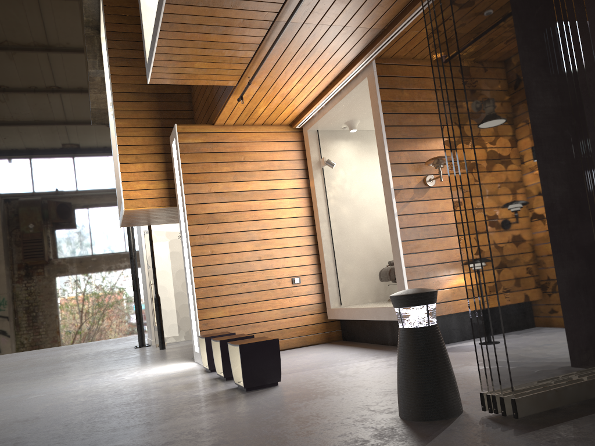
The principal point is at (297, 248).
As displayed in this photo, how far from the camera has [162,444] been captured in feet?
9.60

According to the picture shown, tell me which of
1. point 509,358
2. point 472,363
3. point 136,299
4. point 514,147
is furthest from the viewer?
point 136,299

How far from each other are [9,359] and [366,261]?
9.63 metres

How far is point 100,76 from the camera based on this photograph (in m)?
9.40

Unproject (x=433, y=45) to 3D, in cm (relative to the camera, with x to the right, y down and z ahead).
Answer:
(75, -112, 284)

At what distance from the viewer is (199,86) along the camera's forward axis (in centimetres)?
736

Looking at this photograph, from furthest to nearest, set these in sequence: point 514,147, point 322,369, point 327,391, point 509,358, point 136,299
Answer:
point 136,299
point 322,369
point 327,391
point 514,147
point 509,358

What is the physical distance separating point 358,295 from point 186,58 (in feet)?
12.4

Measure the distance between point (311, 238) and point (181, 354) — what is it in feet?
9.40

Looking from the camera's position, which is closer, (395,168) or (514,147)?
(514,147)

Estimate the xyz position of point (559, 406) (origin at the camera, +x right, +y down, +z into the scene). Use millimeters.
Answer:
(1303, 787, 2561)

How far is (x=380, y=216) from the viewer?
732 cm

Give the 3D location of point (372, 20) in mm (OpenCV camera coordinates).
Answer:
(666, -2036, 4591)

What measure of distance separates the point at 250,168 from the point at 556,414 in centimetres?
513

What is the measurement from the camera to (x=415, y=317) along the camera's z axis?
2.81 meters

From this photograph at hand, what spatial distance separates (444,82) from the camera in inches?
109

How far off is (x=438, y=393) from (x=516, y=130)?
1.44 m

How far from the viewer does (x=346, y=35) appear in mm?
4807

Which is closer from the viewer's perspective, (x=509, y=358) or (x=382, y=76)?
(x=509, y=358)

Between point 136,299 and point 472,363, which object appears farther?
point 136,299

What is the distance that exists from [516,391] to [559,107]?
60.8 inches

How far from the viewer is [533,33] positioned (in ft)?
9.24

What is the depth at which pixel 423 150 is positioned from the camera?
545cm
